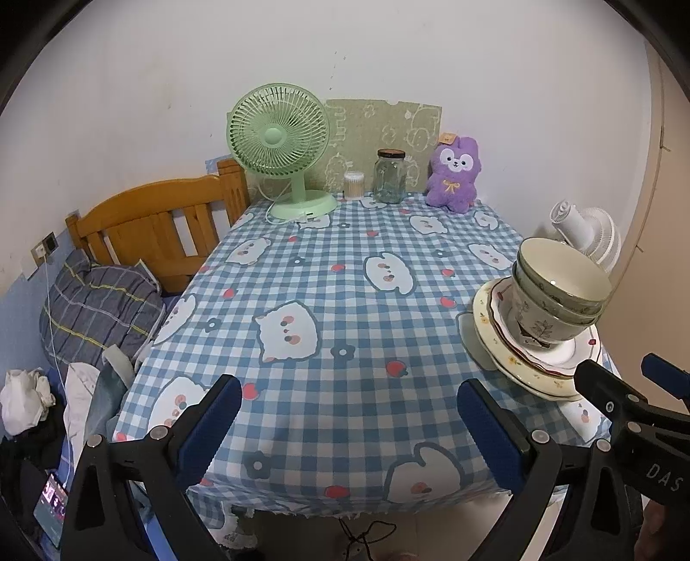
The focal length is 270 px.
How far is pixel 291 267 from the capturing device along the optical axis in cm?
44.4

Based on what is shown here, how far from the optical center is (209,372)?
0.280 m

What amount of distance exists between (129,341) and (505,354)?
94.1 cm

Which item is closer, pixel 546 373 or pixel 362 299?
pixel 546 373

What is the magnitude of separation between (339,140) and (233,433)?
0.703 m

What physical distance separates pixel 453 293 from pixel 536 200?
684 mm

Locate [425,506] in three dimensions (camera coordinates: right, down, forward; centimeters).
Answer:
(8.0, 21.3, 20.7)

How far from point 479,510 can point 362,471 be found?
82.3 centimetres

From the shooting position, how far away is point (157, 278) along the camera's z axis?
86.6 cm

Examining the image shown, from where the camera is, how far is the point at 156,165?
0.608 meters

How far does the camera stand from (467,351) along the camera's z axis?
301 mm

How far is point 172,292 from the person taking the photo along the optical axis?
36.23 inches

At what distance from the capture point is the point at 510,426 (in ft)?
0.229

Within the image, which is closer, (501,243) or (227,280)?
(227,280)

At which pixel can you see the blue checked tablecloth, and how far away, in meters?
(328, 302), 0.373 meters

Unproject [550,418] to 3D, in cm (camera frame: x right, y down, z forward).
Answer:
(23.1, 13.3, 21.6)

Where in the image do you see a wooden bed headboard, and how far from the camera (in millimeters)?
(159, 225), 728 millimeters

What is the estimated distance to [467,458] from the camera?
0.661 ft

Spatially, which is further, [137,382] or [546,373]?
[137,382]
